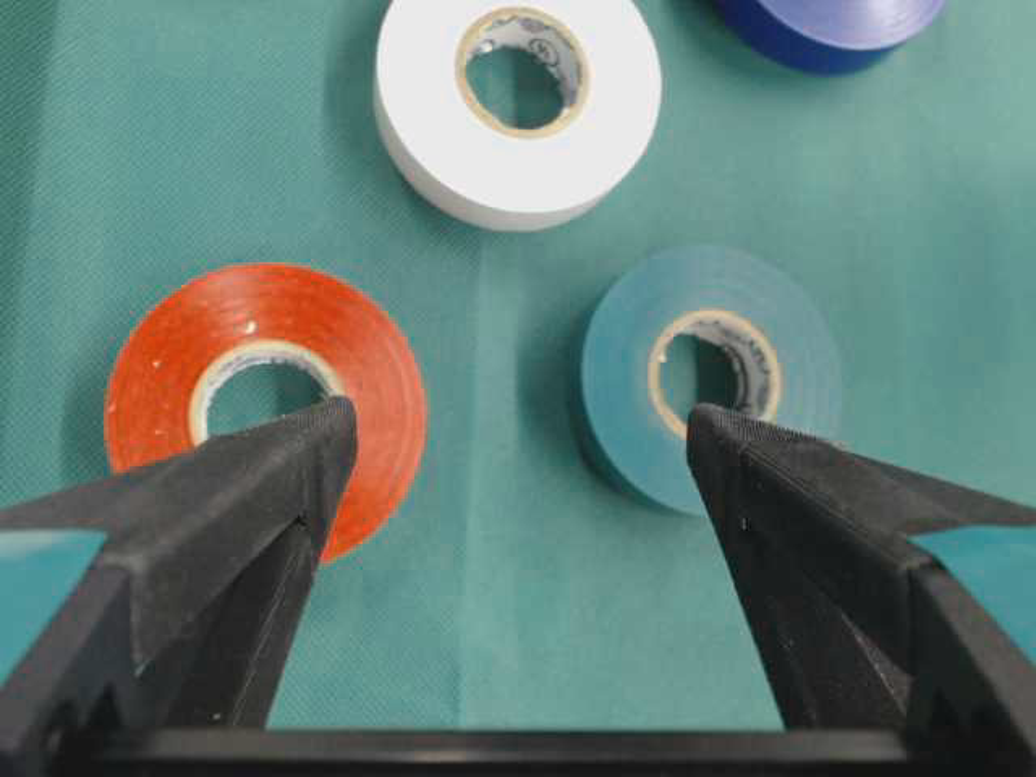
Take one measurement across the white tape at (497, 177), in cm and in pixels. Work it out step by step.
Physical span ≈ 7.5 cm
Opposite edges: (376, 115), (656, 115)
Apparent span = 656 − 376 = 280 px
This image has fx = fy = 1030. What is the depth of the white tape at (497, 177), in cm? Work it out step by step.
Depth = focal length × physical span / apparent span = 1030 × 7.5 / 280 = 27.6 cm
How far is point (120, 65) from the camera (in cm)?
26.7
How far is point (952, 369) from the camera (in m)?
0.31
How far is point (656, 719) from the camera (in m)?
0.27
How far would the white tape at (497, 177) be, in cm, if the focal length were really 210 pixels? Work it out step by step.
Depth = focal length × physical span / apparent span = 210 × 7.5 / 280 = 5.6 cm
